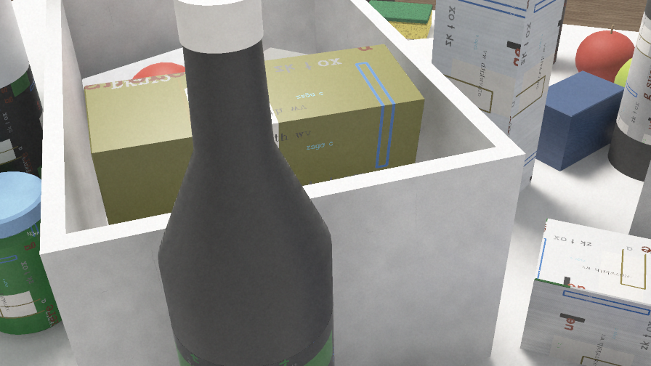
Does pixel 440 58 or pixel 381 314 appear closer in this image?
pixel 381 314

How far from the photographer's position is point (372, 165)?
0.442 m

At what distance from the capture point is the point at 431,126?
0.477m

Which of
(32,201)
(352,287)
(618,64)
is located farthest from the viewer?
(618,64)

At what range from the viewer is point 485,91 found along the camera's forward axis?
56.6 centimetres

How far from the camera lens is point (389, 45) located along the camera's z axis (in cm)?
52.4

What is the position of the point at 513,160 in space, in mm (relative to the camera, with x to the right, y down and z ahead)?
(106, -12, 389)

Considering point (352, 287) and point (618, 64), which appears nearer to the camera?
point (352, 287)

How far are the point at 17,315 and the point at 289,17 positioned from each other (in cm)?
37.9

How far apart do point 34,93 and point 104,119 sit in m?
0.178

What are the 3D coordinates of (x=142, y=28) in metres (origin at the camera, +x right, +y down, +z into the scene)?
(-0.174, -0.147, 0.657)

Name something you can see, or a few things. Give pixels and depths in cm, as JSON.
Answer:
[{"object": "box", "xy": [577, 119], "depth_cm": 64.5}, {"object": "sponge", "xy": [406, 17], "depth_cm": 92.0}]

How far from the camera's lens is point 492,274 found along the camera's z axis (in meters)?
0.438

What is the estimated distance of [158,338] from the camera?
379 mm

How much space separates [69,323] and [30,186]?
165 millimetres

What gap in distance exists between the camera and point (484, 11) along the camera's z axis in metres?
0.533

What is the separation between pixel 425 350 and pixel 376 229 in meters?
0.120

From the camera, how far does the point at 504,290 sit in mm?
541
